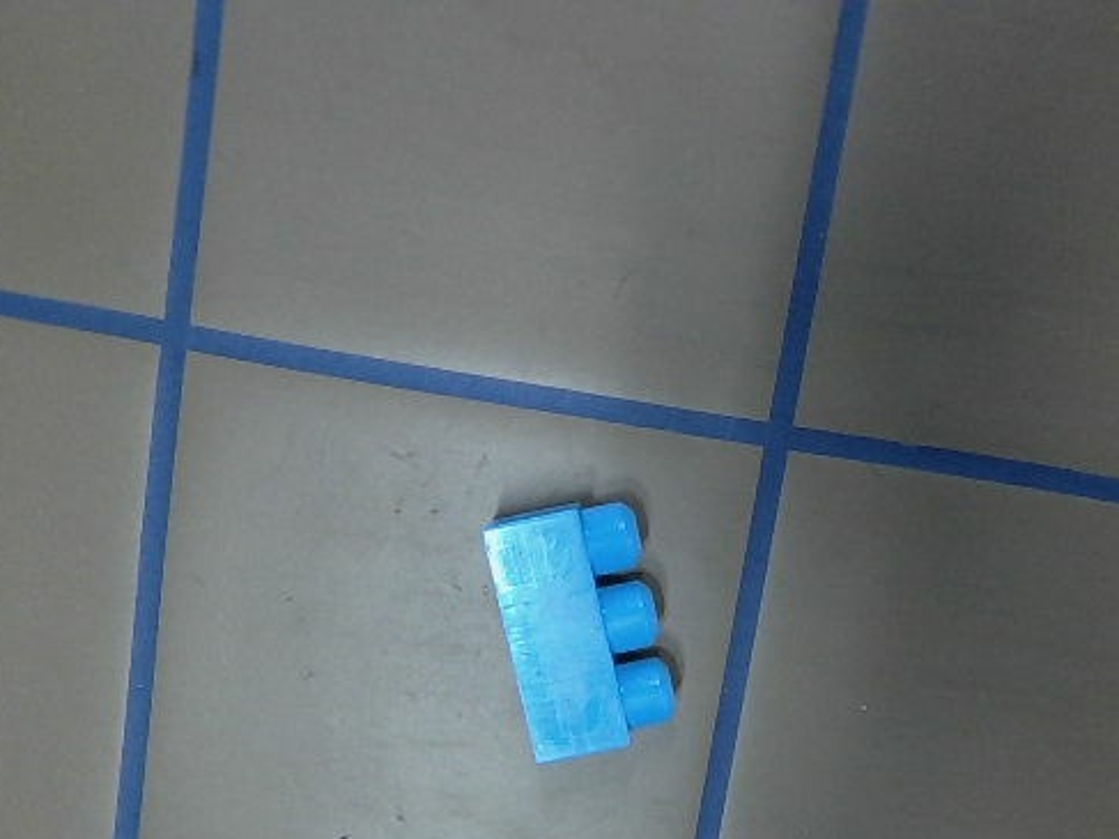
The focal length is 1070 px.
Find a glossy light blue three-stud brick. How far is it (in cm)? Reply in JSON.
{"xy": [566, 621], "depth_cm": 40.8}
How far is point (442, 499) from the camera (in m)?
0.430
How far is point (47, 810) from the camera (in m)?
0.444
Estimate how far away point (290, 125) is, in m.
0.408
